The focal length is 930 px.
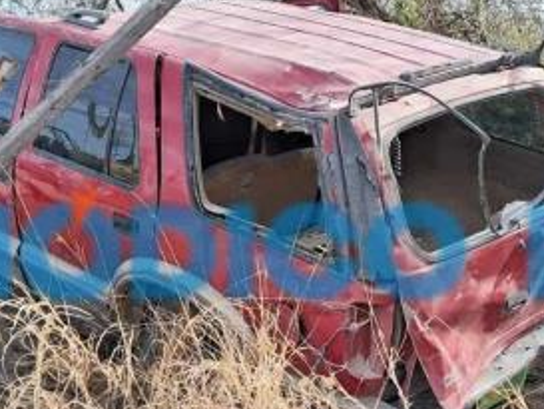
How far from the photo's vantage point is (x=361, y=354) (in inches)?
129

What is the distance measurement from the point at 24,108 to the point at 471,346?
220 cm

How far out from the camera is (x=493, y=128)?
4310 mm

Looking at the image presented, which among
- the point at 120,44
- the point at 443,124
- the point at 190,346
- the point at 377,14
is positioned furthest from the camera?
the point at 377,14

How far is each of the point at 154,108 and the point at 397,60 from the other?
39.9 inches

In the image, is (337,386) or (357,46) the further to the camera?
(357,46)

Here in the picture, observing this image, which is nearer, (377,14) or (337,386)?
(337,386)

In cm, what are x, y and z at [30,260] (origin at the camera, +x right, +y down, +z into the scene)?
(-105, 25, 416)

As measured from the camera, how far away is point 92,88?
401cm

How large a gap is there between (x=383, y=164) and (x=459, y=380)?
82 cm

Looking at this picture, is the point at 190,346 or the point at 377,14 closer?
the point at 190,346

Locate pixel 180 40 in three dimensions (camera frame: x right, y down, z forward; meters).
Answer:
(-0.37, -0.67, 3.89)

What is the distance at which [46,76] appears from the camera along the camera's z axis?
417cm

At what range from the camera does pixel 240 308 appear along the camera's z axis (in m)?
3.43

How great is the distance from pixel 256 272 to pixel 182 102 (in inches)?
29.1

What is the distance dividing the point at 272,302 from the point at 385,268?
454 millimetres

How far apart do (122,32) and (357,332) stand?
1.28 m

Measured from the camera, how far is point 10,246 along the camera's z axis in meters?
4.26

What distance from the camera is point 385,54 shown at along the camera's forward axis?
3.92 meters

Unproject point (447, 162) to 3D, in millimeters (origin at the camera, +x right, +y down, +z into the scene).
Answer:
(853, -203, 4498)

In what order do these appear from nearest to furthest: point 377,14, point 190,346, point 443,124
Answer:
point 190,346 → point 443,124 → point 377,14

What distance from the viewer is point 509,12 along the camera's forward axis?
26.3ft

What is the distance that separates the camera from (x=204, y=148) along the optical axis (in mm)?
4087
